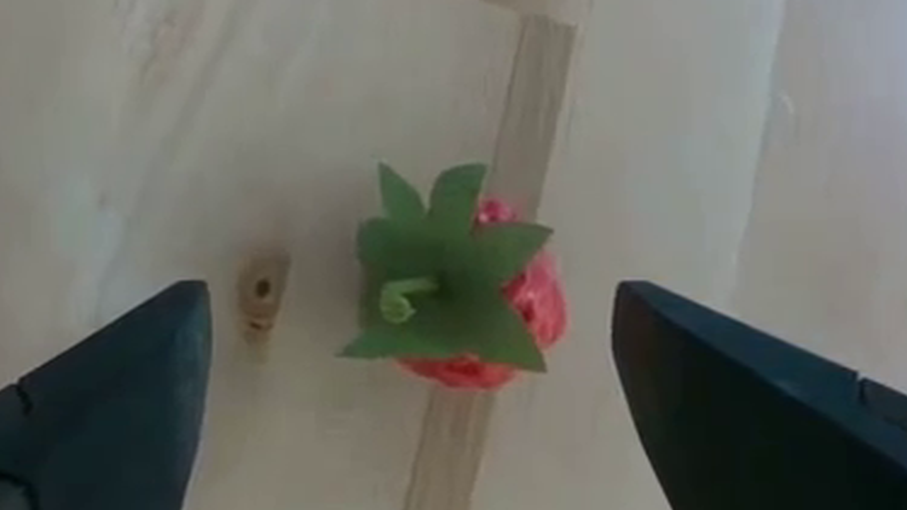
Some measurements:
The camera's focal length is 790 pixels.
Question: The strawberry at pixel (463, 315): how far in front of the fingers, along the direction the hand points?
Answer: roughly 0.9 cm

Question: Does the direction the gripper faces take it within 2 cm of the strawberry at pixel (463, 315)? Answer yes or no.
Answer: yes

